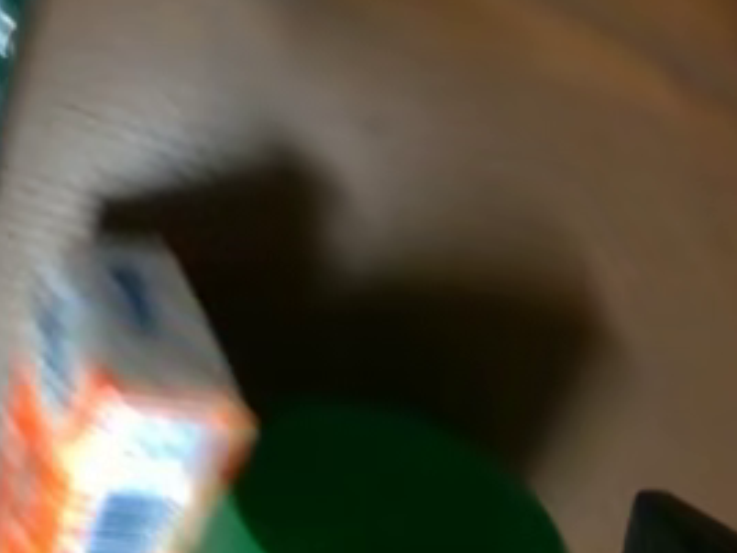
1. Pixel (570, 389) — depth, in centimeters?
19.1 centimeters
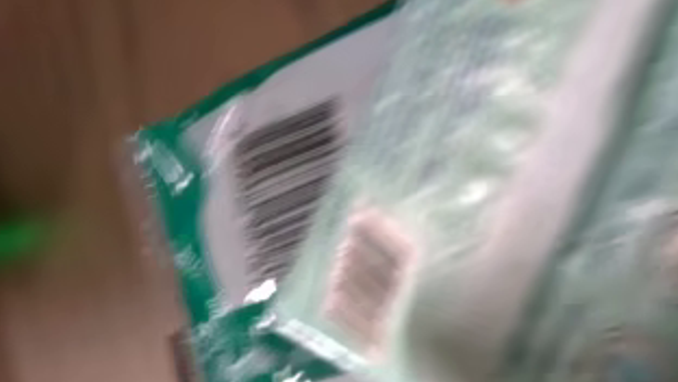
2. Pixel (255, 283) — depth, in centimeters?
16.3 centimeters
